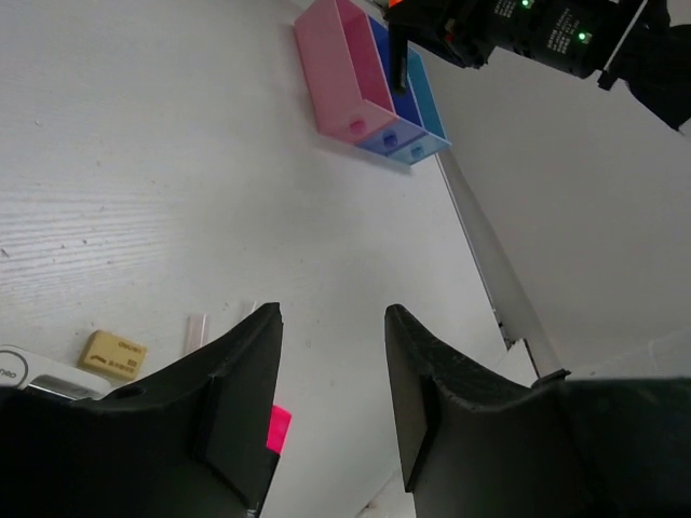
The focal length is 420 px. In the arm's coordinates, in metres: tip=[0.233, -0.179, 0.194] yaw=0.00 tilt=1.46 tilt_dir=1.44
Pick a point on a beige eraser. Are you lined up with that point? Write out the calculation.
Beige eraser: at (112, 353)
Going straight down, the gripper lands at: (117, 394)
Gap right in the picture ≈ -0.013 m
Gap up in the picture ≈ 0.021 m
Picture right, in the arm's axes = (cos(yaw), sin(yaw)) = (cos(0.00), sin(0.00)) = (1.000, 0.000)
Picture up, in the arm's axes = (-sin(yaw), cos(yaw)) = (0.000, 1.000)
Move = gap right × picture right + gap up × picture up = -0.013 × (1.000, 0.000) + 0.021 × (0.000, 1.000) = (-0.013, 0.021) m
New position = tip + move = (0.233, -0.179) + (-0.013, 0.021) = (0.220, -0.158) m
Distance to move = √((-0.013)² + 0.021²) = 0.025 m
Lined up (within 0.02 m)? 0.025 ≥ 0.02, so no
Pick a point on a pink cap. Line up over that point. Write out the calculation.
Pink cap: at (280, 428)
Going straight down, the gripper lands at: (117, 394)
Gap right in the picture ≈ 0.121 m
Gap up in the picture ≈ -0.010 m
Picture right, in the arm's axes = (cos(yaw), sin(yaw)) = (cos(0.00), sin(0.00)) = (1.000, 0.000)
Picture up, in the arm's axes = (-sin(yaw), cos(yaw)) = (0.000, 1.000)
Move = gap right × picture right + gap up × picture up = 0.121 × (1.000, 0.000) + (-0.010) × (0.000, 1.000) = (0.121, -0.010) m
New position = tip + move = (0.233, -0.179) + (0.121, -0.010) = (0.354, -0.189) m
Distance to move = √(0.121² + (-0.010)²) = 0.121 m
Lined up before moving (within 0.02 m)? 0.121 ≥ 0.02, so no
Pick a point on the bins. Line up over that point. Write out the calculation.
Bins: at (340, 65)
Going straight down, the gripper lands at: (117, 394)
Gap right in the picture ≈ 0.132 m
Gap up in the picture ≈ 0.392 m
Picture right, in the arm's axes = (cos(yaw), sin(yaw)) = (cos(0.00), sin(0.00)) = (1.000, 0.000)
Picture up, in the arm's axes = (-sin(yaw), cos(yaw)) = (0.000, 1.000)
Move = gap right × picture right + gap up × picture up = 0.132 × (1.000, 0.000) + 0.392 × (0.000, 1.000) = (0.132, 0.392) m
New position = tip + move = (0.233, -0.179) + (0.132, 0.392) = (0.365, 0.213) m
Distance to move = √(0.132² + 0.392²) = 0.414 m
Lined up before moving (within 0.02 m)? 0.414 ≥ 0.02, so no
